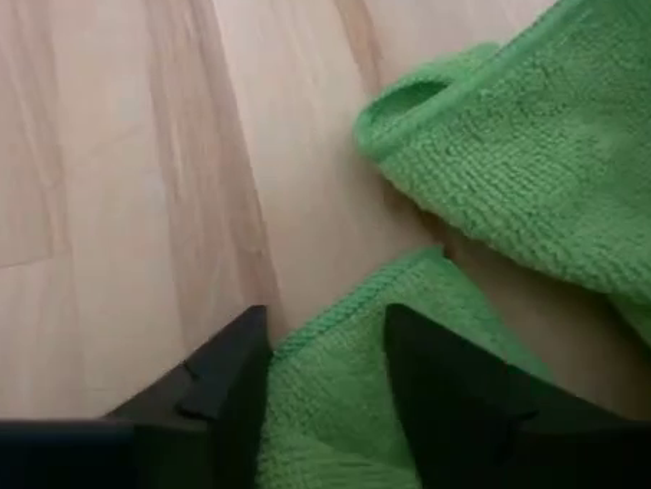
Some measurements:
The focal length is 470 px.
Q1. So how far away from us is the surface at column 367, row 386 in this picture? Round it. Say it as you would aloud.
A1. four inches

Q2. What's the distance to the surface at column 58, row 95 from the camera position? Round it. Say it as you would aloud.
A2. four inches

Q3. Which one is closer to the lens, the surface at column 643, row 296 or the surface at column 173, row 429, in this image?
A3. the surface at column 173, row 429

Q4. Given 2 inches, is the surface at column 40, row 23 nearer the camera than that?
A4. no

